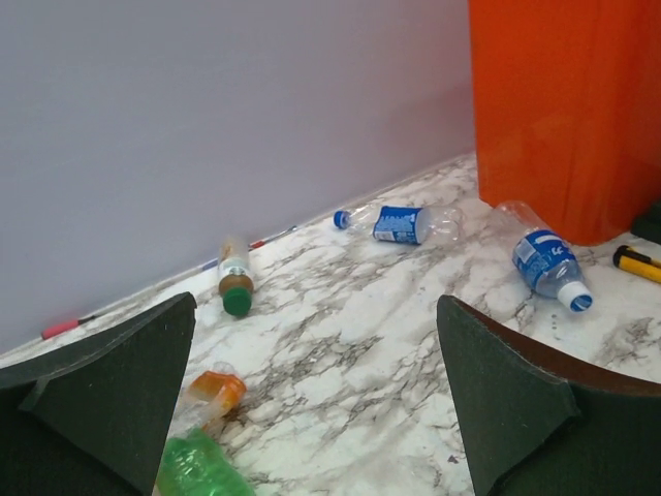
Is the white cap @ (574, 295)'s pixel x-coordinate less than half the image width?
No.

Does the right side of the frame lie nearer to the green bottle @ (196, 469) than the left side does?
No.

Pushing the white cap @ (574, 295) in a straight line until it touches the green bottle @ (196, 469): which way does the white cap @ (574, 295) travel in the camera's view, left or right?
Left.

